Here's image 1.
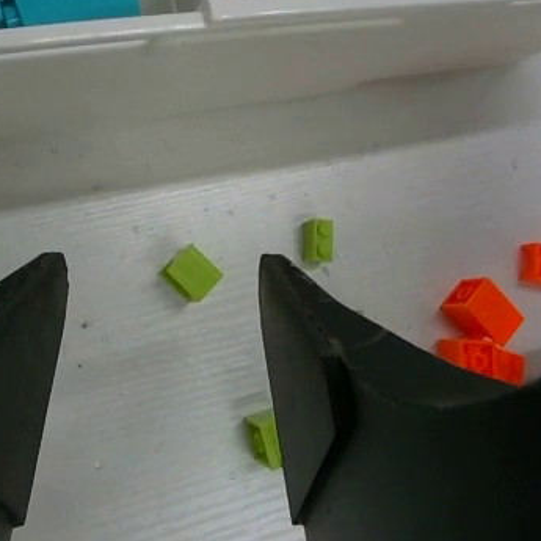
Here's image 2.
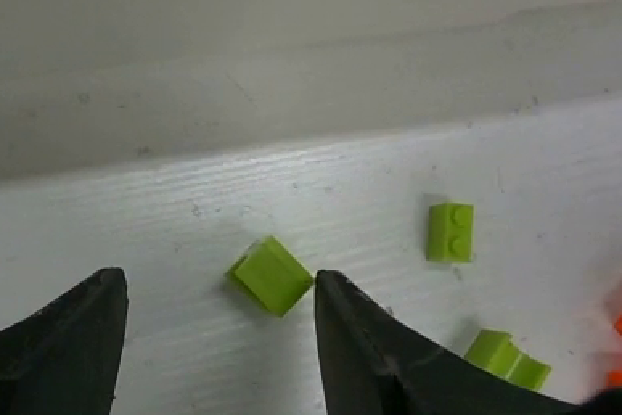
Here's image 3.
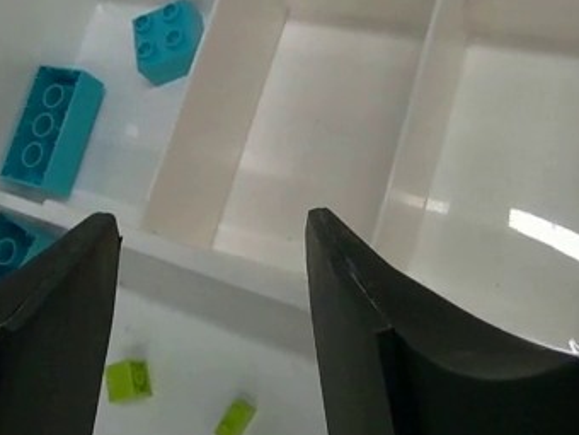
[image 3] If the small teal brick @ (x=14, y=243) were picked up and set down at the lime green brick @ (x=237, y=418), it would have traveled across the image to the right.
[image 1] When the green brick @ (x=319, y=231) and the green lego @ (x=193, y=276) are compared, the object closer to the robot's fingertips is the green lego.
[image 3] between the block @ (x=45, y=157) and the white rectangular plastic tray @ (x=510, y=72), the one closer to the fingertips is the white rectangular plastic tray.
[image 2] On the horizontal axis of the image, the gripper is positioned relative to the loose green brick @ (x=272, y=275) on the left.
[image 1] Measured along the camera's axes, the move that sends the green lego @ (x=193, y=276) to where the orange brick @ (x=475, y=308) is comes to 107 mm to the right, 15 mm down and 24 mm forward.
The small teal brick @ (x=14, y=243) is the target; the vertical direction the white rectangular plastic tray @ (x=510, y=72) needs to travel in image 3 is down.
